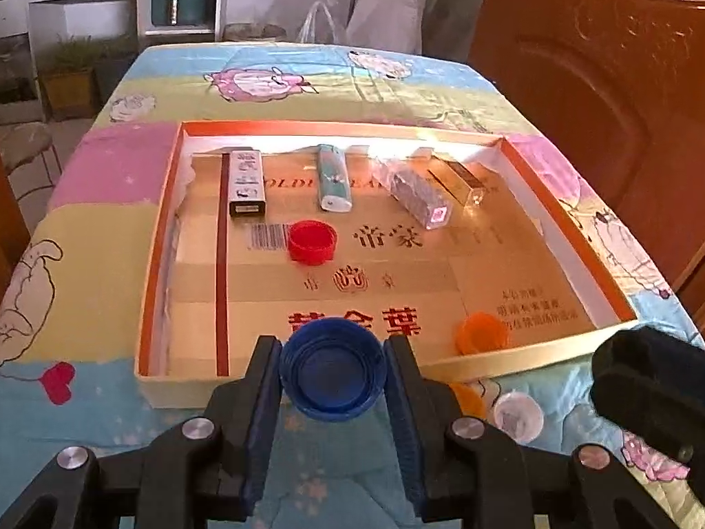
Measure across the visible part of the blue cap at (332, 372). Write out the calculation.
True size ≈ 3.1 cm
Edge pixels: (332, 317), (332, 421)
Apparent size = 421 - 317 = 104 px
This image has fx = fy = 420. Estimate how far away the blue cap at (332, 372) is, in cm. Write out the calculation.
Distance from the camera = focal length * true size / apparent size = 420 * 3.1 / 104 = 12.5 cm
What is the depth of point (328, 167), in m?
0.329
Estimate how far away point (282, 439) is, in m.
0.185
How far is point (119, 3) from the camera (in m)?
1.481
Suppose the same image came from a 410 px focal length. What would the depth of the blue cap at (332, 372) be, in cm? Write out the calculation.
Distance from the camera = focal length * true size / apparent size = 410 * 3.1 / 104 = 12.2 cm
